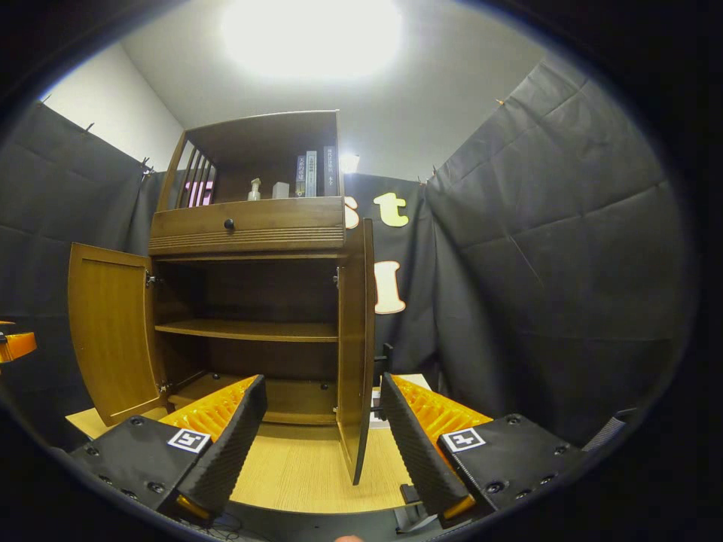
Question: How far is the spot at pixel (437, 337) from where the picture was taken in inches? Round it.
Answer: 48 in.

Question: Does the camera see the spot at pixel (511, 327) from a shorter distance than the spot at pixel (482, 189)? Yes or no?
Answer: Yes.

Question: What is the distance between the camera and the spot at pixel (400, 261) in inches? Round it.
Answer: 54 in.

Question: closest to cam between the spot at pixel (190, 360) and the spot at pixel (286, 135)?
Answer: The spot at pixel (190, 360).

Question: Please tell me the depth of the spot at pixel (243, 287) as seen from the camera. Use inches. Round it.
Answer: 32 in.

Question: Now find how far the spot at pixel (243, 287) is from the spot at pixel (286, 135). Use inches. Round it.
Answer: 26 in.

